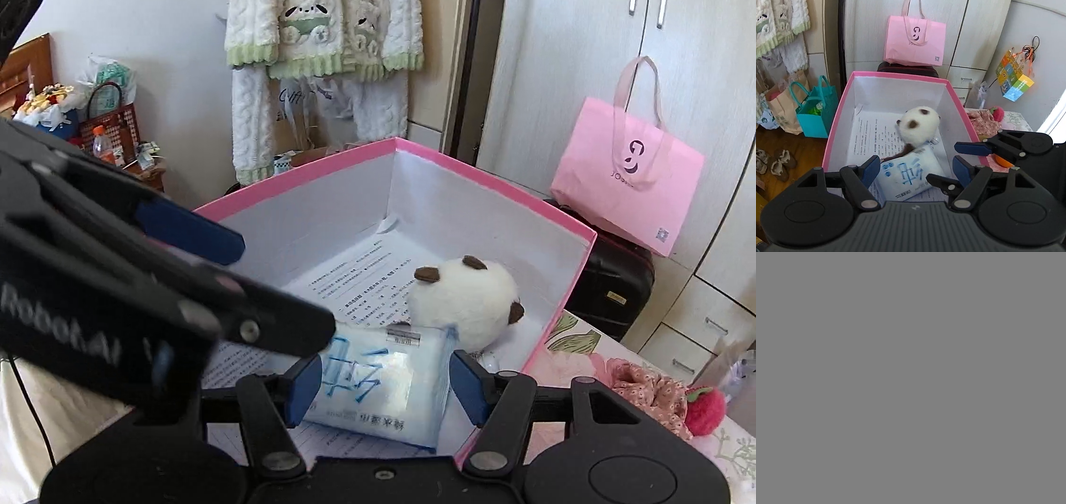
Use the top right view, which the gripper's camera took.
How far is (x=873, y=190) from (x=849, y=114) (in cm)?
14.9

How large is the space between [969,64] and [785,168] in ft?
5.00

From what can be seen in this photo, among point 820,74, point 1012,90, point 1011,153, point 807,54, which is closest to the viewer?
point 1011,153

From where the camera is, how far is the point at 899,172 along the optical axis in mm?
252

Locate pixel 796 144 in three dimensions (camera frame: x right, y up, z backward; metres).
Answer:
(-0.855, -0.144, -0.957)

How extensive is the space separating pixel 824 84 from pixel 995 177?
109.1 centimetres

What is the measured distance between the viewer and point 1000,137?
0.18 metres

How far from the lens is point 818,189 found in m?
0.06

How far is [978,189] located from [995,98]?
3.827 ft

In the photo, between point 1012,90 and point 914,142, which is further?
point 1012,90

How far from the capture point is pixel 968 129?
243 millimetres

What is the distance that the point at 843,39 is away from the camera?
2.654ft

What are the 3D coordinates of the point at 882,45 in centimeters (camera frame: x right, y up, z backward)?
(-17.3, 47.5, -84.6)

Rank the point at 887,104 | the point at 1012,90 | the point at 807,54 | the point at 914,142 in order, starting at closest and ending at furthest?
the point at 914,142, the point at 887,104, the point at 1012,90, the point at 807,54

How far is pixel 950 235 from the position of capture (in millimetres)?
43

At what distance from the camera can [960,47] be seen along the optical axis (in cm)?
94.1

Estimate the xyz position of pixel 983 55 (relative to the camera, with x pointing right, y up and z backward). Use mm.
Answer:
(537, 523, -1004)

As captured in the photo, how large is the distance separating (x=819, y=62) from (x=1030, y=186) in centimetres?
120.9

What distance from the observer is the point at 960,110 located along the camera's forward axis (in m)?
0.27

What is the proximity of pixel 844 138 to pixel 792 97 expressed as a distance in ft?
2.56

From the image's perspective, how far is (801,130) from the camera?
0.84 m

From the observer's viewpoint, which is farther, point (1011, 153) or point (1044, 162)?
point (1011, 153)

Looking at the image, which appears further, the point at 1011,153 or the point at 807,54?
the point at 807,54
